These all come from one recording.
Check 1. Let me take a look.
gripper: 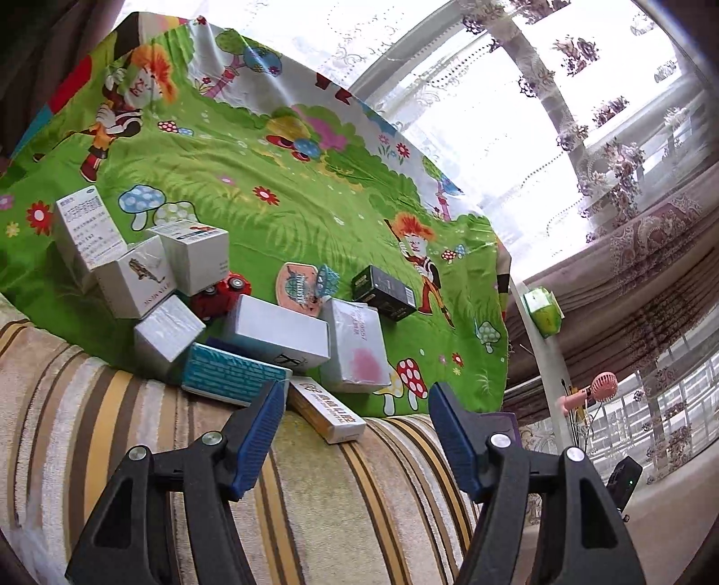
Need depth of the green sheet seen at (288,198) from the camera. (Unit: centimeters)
36.7 cm
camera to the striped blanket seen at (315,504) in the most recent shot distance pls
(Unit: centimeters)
12.2 cm
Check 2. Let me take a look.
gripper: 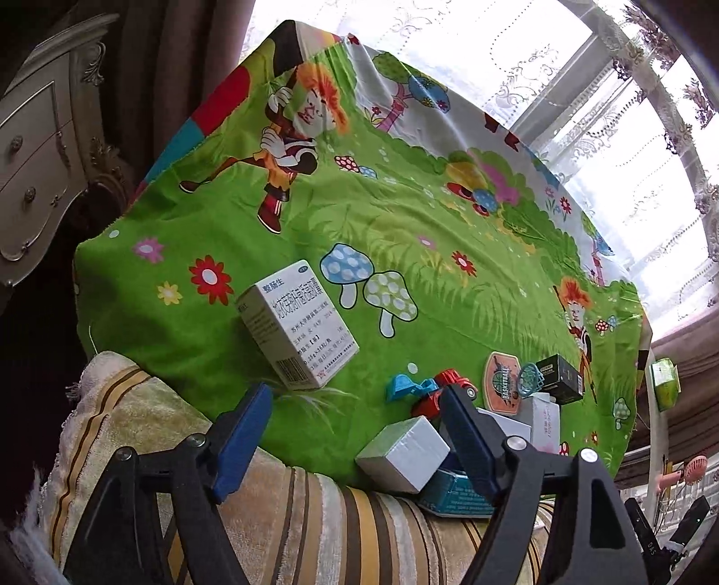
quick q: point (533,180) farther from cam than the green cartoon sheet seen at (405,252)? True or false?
True
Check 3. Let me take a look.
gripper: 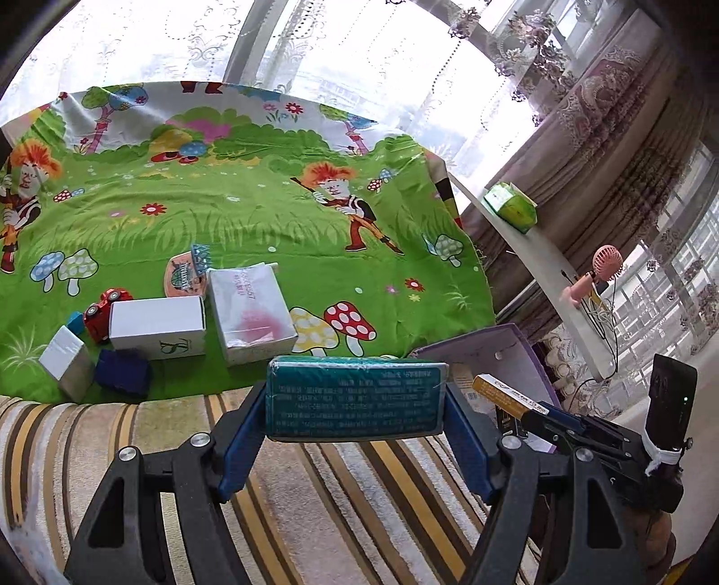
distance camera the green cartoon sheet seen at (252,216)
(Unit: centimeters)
35.7 cm
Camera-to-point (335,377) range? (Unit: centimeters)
9.6 cm
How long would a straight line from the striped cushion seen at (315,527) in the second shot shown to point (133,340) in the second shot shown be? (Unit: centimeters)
15.0 cm
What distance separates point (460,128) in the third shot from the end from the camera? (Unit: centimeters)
57.3 cm
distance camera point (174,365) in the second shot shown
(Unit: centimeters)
13.9 cm
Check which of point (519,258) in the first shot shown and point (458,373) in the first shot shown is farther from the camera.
Point (519,258) in the first shot shown
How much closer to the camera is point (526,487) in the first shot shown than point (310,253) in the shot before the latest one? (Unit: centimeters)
17.5 cm
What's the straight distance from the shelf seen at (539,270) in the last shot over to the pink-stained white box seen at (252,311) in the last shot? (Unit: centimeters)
59.0 cm
